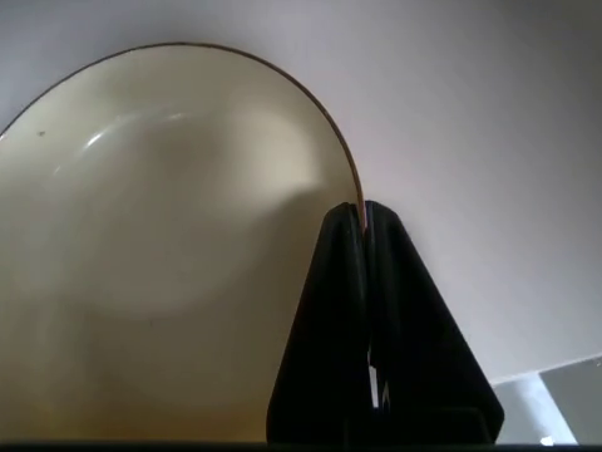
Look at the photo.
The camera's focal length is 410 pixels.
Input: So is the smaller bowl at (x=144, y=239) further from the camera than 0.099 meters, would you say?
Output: Yep
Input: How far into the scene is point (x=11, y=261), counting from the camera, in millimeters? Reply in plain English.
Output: Point (x=11, y=261) sits 159 millimeters from the camera.
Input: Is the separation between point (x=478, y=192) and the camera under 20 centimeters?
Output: Yep
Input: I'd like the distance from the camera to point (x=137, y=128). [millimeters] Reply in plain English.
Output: From the lens, point (x=137, y=128) is about 167 millimeters away.
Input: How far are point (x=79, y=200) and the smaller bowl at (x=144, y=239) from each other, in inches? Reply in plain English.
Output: Straight-line distance, point (x=79, y=200) to the smaller bowl at (x=144, y=239): 1.2 inches.
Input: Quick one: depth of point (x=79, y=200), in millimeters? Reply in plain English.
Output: The z-distance from the camera to point (x=79, y=200) is 168 millimeters.
